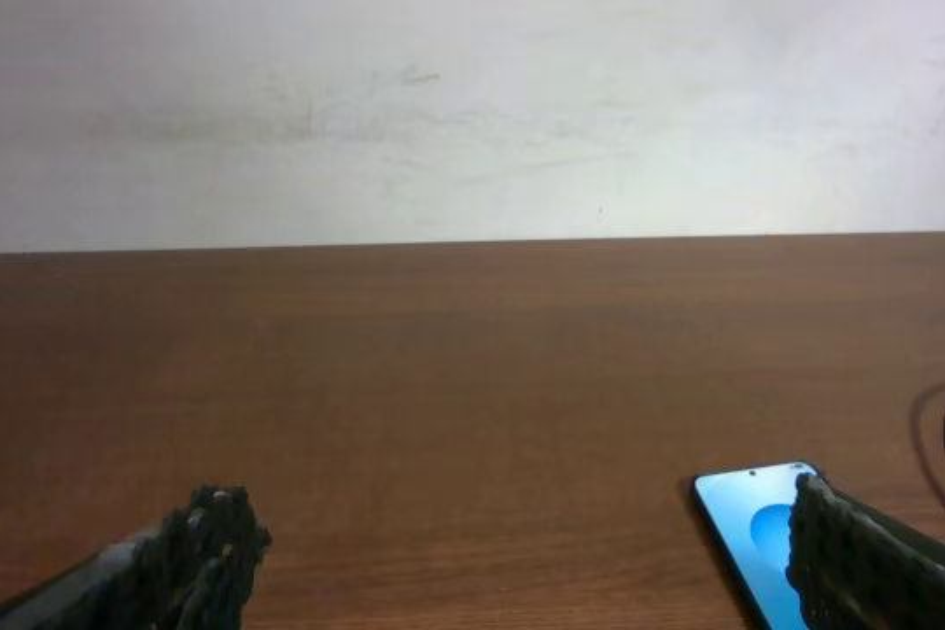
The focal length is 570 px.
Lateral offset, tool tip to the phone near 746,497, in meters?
Right: 0.118 meters
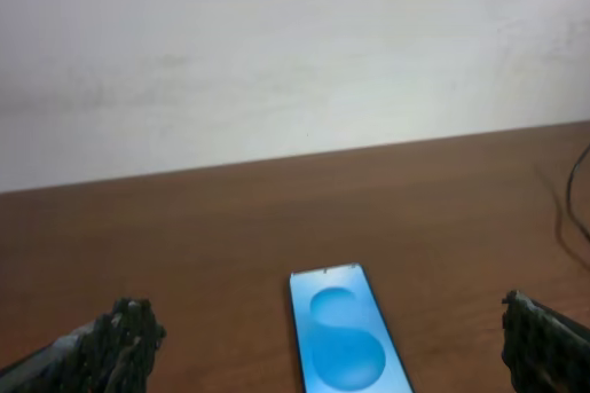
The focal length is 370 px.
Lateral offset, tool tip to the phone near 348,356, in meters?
Right: 0.013 meters
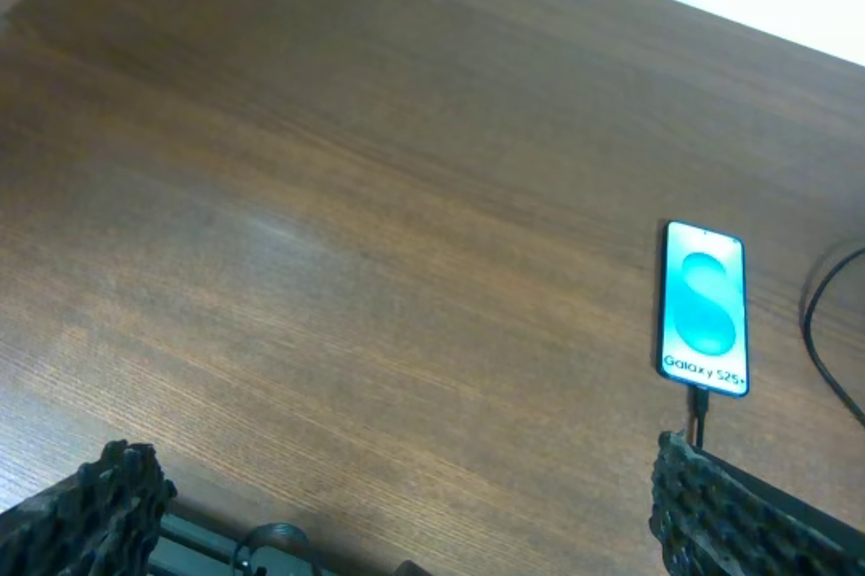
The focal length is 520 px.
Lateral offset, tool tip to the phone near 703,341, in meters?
Right: 0.246 meters
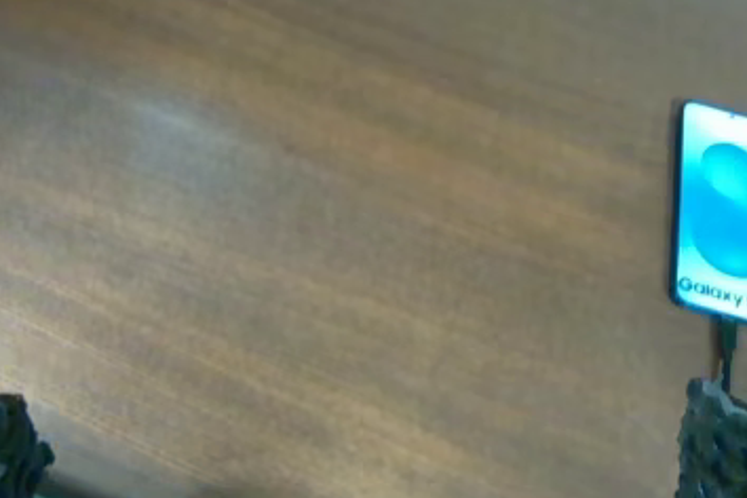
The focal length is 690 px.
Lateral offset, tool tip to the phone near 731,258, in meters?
Right: 0.238 meters
